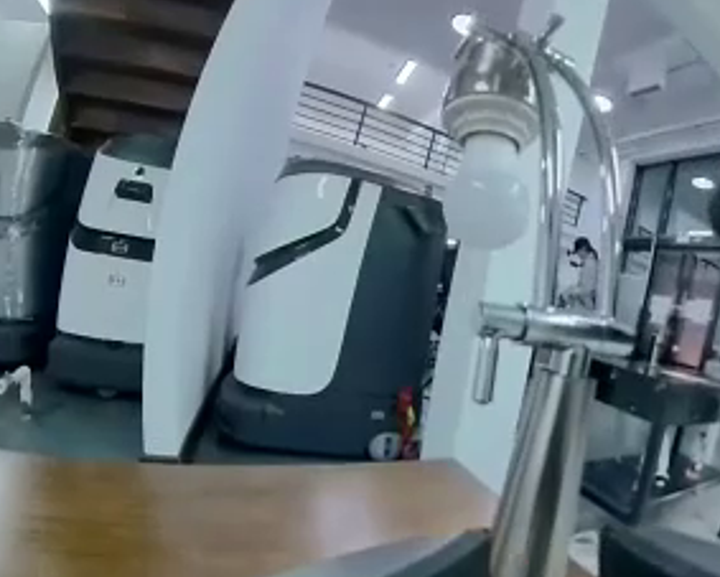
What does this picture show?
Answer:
A white light bulb is held by a shiny metal fixture above a wooden surface, with large white and dark grey machines standing in the room behind it.
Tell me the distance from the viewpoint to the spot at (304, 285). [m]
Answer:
~1.33 meters.
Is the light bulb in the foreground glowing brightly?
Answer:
No, it looks unlit.
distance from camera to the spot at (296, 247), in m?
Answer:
~1.34 meters.
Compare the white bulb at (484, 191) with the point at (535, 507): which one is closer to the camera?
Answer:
The point at (535, 507).
